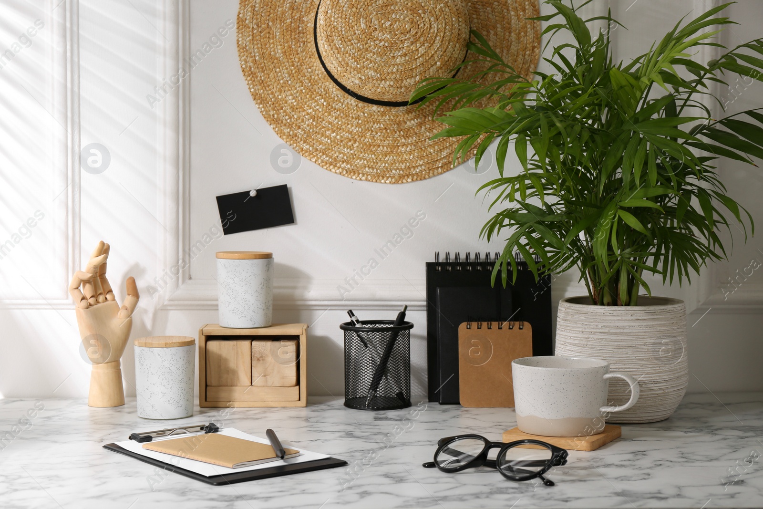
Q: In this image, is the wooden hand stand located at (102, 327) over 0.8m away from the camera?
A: Yes
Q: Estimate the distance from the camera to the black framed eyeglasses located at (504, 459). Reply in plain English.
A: I'd say 0.92m.
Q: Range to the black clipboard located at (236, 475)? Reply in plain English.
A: About 0.90m.
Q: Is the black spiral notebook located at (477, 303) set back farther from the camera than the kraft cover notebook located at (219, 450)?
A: Yes
